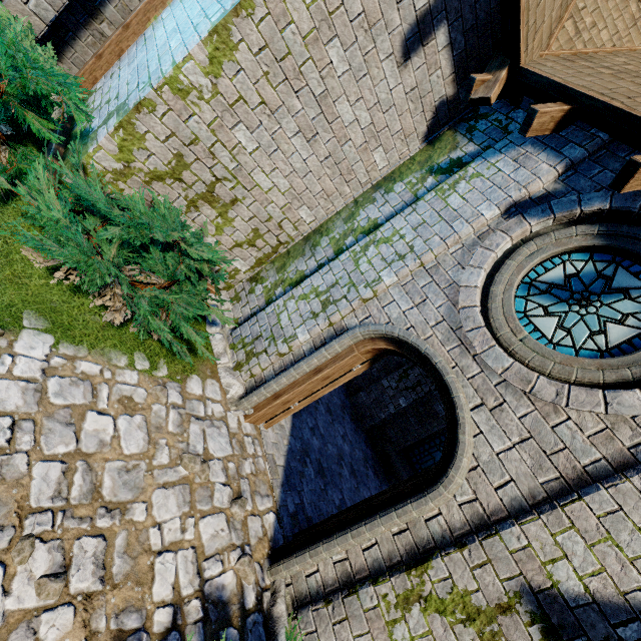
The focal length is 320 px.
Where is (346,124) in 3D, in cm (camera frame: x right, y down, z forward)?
(37, -285, 467)

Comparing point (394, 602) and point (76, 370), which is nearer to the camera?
point (394, 602)

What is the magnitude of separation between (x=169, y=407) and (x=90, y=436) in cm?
92

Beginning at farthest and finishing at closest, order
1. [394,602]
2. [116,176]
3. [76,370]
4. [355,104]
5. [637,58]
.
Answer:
[637,58] → [355,104] → [116,176] → [76,370] → [394,602]

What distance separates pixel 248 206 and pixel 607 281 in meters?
4.78

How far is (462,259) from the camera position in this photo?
4.12 meters

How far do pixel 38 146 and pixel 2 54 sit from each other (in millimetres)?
1135

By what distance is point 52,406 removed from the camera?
2965mm

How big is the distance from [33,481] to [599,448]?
4.74 metres

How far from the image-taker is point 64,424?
296 centimetres

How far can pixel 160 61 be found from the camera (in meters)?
3.85

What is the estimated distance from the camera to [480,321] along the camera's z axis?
3.68 metres

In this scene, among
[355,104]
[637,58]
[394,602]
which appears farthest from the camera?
[637,58]

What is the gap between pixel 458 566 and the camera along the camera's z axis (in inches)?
113

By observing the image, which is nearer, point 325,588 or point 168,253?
point 325,588

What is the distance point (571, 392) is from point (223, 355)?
4.55 meters

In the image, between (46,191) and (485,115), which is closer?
(46,191)

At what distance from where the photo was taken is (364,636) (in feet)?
9.84

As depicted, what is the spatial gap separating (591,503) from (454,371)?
5.05ft

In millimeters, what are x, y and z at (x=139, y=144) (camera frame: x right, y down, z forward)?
(-2252, -2189, 3992)

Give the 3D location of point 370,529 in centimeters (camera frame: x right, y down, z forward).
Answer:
(51, 215, 330)

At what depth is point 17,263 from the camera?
3.51m

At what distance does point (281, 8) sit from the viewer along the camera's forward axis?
3494 mm
